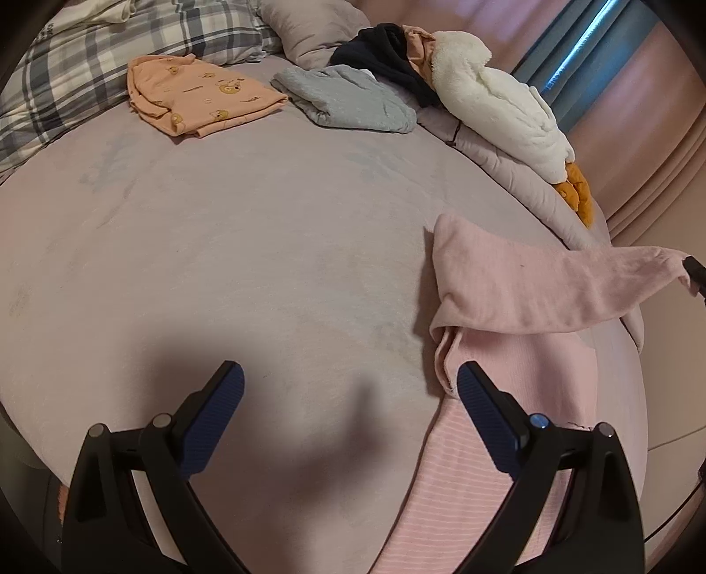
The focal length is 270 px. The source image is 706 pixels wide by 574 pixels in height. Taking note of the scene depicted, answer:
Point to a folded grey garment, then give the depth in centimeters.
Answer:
[348, 98], 37.4 centimeters

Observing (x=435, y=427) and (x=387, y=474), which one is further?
(x=435, y=427)

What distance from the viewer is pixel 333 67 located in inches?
16.17

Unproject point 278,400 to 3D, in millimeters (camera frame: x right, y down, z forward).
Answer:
(-47, 70, 153)

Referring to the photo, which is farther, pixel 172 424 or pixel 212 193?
pixel 212 193

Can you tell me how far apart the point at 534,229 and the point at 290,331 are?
572 mm

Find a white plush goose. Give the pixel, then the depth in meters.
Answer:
[494,107], 0.407 meters

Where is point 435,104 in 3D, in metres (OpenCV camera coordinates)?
(0.183, -0.413, 0.489)

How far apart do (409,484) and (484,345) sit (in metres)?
0.147

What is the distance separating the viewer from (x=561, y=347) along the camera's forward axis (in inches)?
12.06

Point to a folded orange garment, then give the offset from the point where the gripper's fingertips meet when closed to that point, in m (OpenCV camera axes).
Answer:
(197,94), offset (-0.207, -0.291, 0.113)

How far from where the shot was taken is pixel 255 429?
138 mm

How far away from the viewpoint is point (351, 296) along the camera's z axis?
0.216 m

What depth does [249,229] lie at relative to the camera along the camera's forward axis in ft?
0.687

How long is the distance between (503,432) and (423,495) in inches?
5.05

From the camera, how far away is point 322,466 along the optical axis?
14.0 centimetres

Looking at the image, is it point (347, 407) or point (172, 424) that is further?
point (347, 407)

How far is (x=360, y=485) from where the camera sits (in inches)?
5.56

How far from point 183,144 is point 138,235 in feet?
0.456

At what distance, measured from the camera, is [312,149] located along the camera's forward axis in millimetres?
308

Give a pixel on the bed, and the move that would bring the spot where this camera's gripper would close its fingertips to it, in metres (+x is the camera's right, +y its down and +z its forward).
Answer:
(265, 264), offset (-0.068, -0.053, 0.069)
